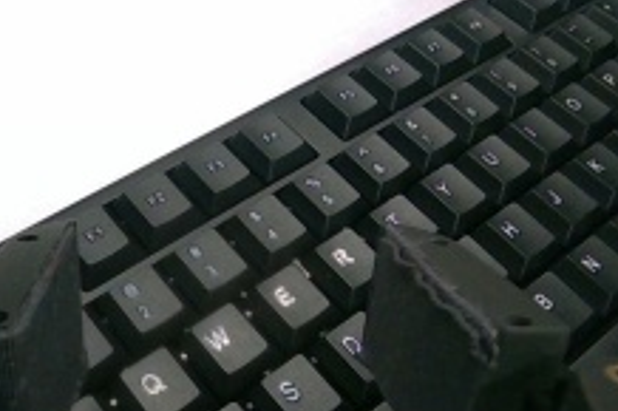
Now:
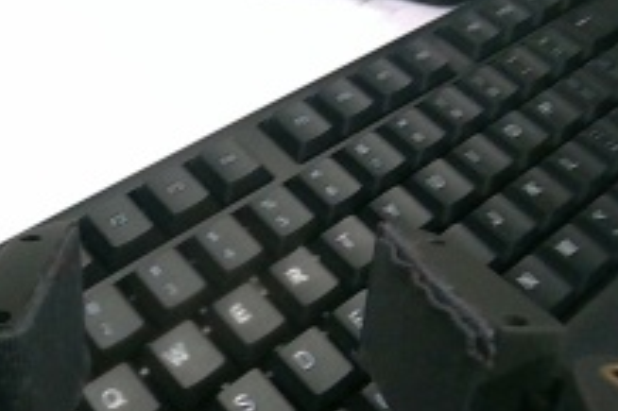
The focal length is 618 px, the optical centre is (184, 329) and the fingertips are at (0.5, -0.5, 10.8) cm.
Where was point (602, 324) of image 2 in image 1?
out of view
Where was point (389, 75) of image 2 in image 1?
[440, 46]
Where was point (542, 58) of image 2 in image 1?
[605, 26]
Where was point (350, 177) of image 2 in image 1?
[397, 154]
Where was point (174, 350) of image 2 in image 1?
[215, 334]
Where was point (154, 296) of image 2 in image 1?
[194, 278]
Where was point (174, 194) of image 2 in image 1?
[214, 172]
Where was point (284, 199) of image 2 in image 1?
[330, 178]
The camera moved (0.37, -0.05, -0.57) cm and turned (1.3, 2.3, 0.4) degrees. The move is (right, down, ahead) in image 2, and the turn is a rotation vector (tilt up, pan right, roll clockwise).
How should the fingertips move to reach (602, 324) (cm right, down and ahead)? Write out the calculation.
Match in image 1: out of view, so can't triangulate
Depth by eye ≈ 15.9 cm
Right of the camera = (x - centre x) × depth / focal length = (602 - 184) × 15.9 / 618 = 10.8 cm
Down from the camera = (y - centre y) × depth / focal length = (324 - 329) × 15.9 / 618 = -0.1 cm
Offset = (right, down, depth) - fingertips = (10.8, -0.1, 15.9) - (0.5, -0.5, 10.8) = (10.3, 0.4, 5.1) cm
Would closing now pinch that exact spot? no
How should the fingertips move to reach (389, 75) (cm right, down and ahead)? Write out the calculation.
Match in image 1: (440, 46)
Lens distortion: small
Without the rotation = (440, 46) rotated by (-1.3, -2.3, -0.4) degrees = (407, 65)
Shift in x = 407 - 389 = 18 px
Pixels from centre = 407 - 184 = 223 px
Depth = (focal length × move right - pixels from centre × move ahead) / shift = (618 × 0.37 - 223 × (-0.57)) / 18 = (228.66 - (-127.11)) / 18 = 355.77 / 18 = 19.8 cm
Right of the camera = (x - centre x) × depth / focal length = (389 - 184) × 19.8 / 618 = 6.6 cm
Down from the camera = (y - centre y) × depth / focal length = (75 - 329) × 19.8 / 618 = -8.1 cm
Offset = (right, down, depth) - fingertips = (6.6, -8.1, 19.8) - (0.5, -0.5, 10.8) = (6.1, -7.6, 9.0) cm
Would closing now pinch that exact spot? no
